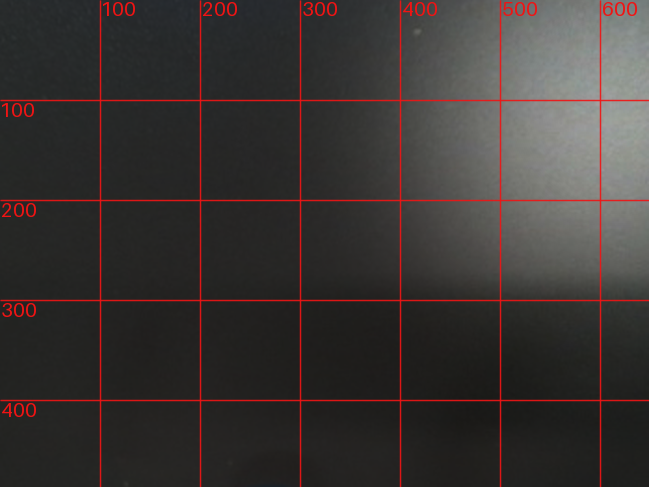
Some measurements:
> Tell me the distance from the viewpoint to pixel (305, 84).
15.0 cm.
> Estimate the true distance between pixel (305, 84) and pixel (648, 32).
6.6 cm.
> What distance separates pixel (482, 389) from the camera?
15.4 cm.
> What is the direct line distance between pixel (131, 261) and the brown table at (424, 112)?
6.9 cm.
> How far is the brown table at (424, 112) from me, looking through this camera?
15.0 cm.
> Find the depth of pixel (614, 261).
15.0 cm.
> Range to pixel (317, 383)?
15.6 cm.
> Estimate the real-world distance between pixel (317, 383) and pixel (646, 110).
8.6 cm.
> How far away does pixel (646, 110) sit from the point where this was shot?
14.7 cm.
